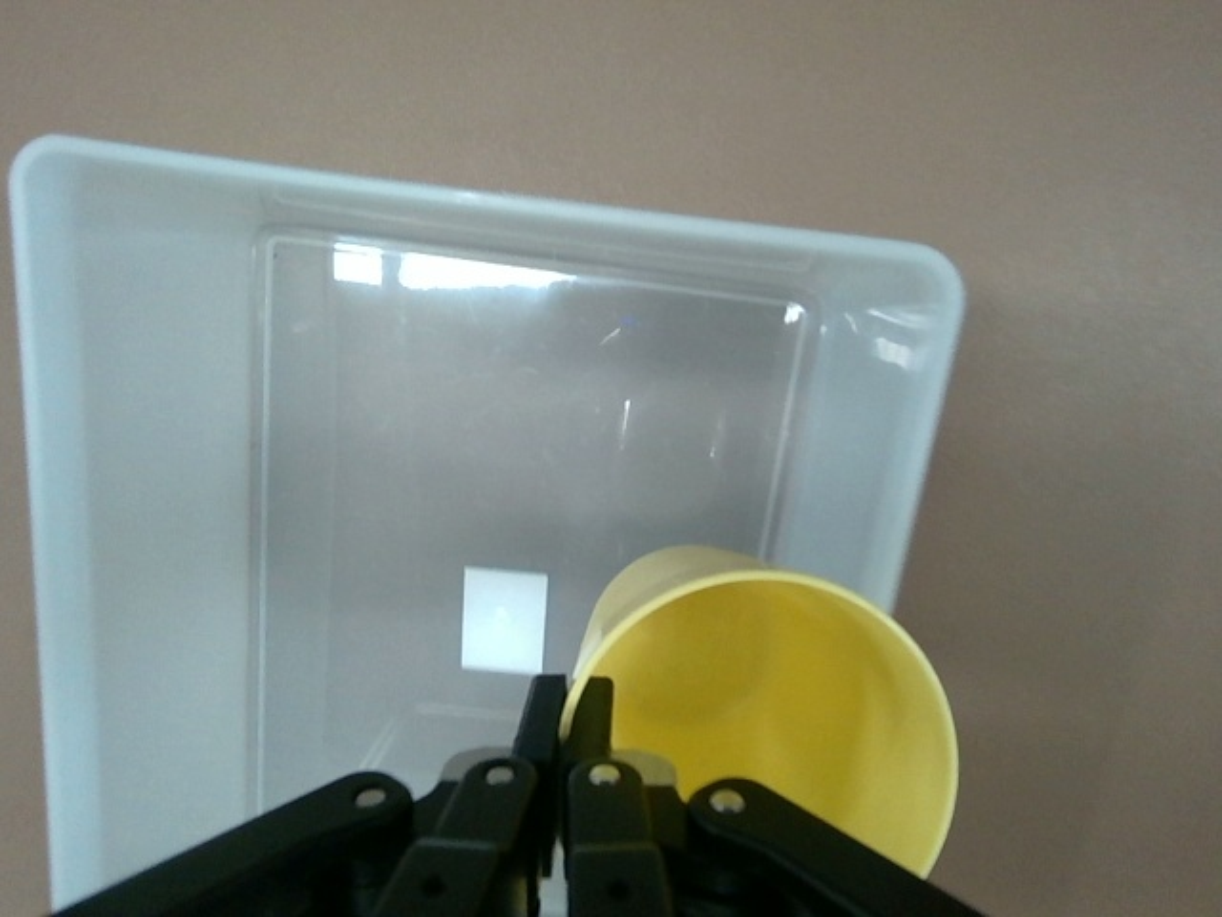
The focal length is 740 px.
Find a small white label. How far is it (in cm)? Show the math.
Position in the image: (505, 621)
Endpoints: (463, 619), (545, 624)
Size in the image = sqrt((545 - 463)^2 + (624 - 619)^2) = 82 px
Physical size ≈ 3.5 cm
Depth = focal length * physical size / size in the image = 740 * 3.5 / 82 = 31.6 cm
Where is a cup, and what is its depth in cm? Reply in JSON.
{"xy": [781, 705], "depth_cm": 20.9}
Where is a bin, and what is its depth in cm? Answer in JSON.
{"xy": [134, 476], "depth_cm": 23.9}
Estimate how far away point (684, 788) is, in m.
0.20
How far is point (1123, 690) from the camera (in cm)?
31.5
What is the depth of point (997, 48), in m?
0.27
